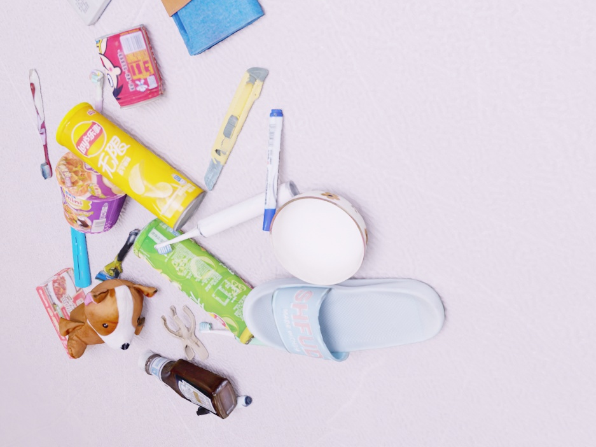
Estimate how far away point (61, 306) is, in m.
1.059
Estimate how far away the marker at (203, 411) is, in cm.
98.2
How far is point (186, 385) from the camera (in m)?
0.957
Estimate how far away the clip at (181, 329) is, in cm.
93.9
